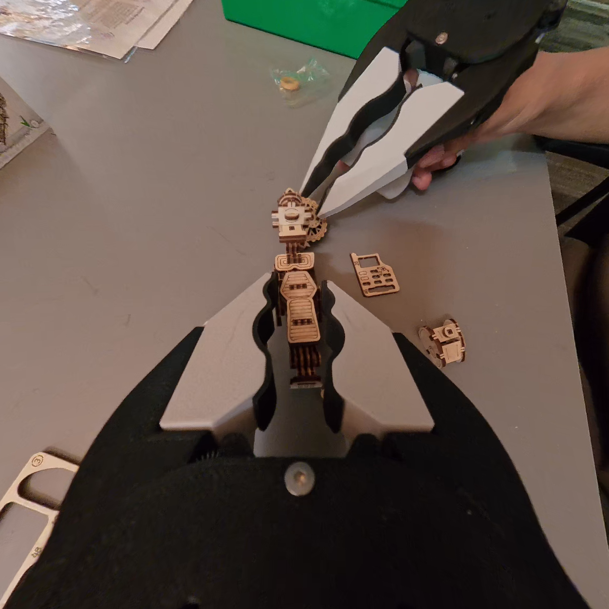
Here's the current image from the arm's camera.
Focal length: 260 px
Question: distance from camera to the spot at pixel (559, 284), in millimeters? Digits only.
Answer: 207

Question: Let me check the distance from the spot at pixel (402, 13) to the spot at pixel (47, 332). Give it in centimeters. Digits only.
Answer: 29.2

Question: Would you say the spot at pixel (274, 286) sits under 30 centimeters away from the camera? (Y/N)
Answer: Y

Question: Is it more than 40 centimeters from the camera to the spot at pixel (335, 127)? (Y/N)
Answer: N

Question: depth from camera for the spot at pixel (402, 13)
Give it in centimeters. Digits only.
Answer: 15.8

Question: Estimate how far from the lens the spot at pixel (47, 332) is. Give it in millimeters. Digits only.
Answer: 154

